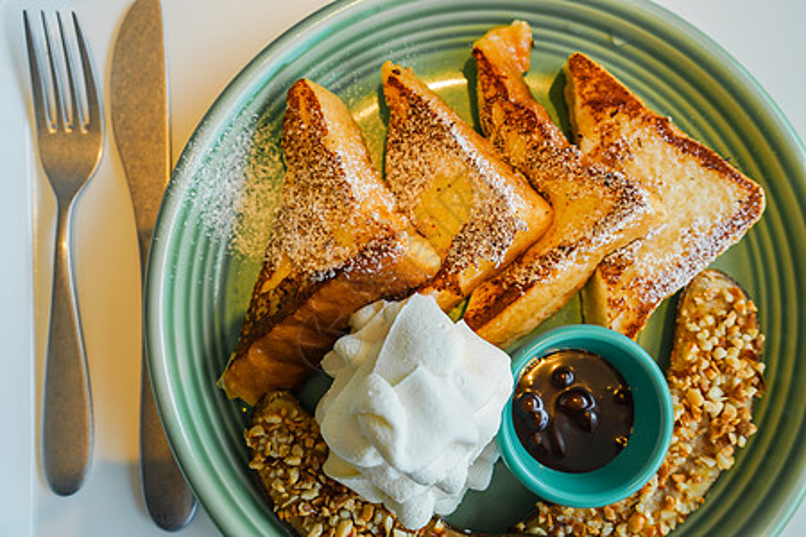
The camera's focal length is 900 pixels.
(1) Which has the bigger maximum extent, the silver fork or the french toast slice located at 565,187?
Solution: The silver fork is the bigger object.
(2) At what distance from the camera does the fork handle located at 67,376 appear?
Solution: The depth is 380 millimeters.
(3) how wide would u say the fork handle located at 67,376 is
Solution: I'd estimate 18 millimeters.
(4) How far is the french toast slice located at 565,187 from me, looking through this camera?
Solution: That's 356 millimeters.
(5) Before I do anything, I need to know how wide the french toast slice located at 565,187 is.
Solution: The french toast slice located at 565,187: about 77 millimeters.
(6) Distance of the stack of french toast from the lens?
Solution: I'd estimate 350 millimeters.
(7) How far is the teal ceramic bowl located at 642,425 from me, looking through this camera?
Solution: 340 millimeters or so.
(8) If you stretched a string from the stack of french toast located at 484,210 straight to the silver fork located at 67,179, how long would it be?
Solution: I'd say 180 millimeters.
